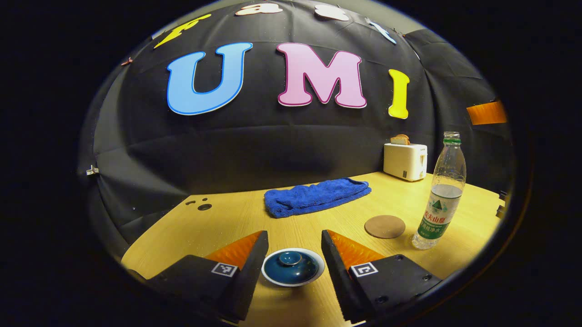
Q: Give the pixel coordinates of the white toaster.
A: (x=405, y=161)
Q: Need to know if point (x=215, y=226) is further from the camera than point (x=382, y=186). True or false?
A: False
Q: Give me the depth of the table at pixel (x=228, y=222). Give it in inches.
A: 13.1 inches
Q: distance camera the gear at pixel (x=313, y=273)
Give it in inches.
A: There isn't a gear in this view.
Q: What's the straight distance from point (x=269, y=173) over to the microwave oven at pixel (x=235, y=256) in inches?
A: I can't find the microwave oven in this picture.
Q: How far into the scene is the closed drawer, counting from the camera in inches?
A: I can't find the closed drawer in this picture.
